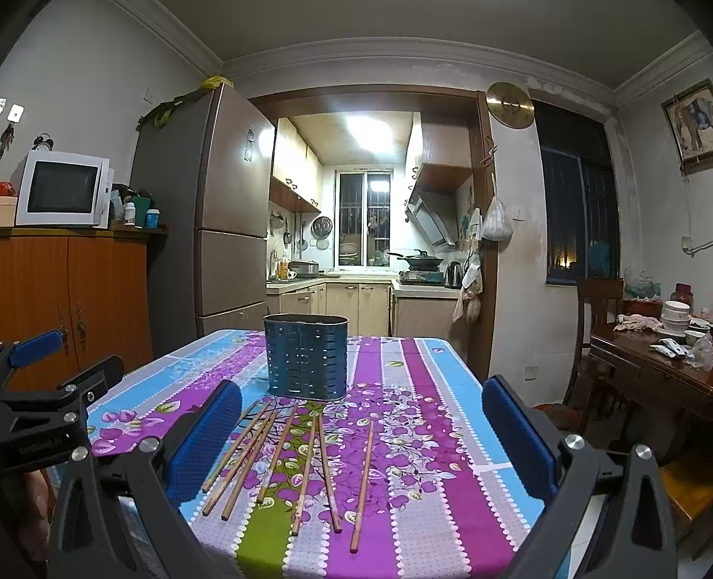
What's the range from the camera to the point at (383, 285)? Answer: About 3.36 metres.
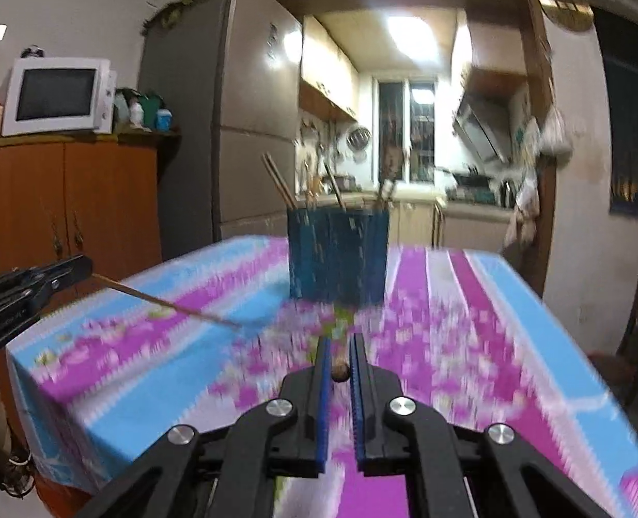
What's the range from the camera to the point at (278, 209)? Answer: About 1.43 metres.
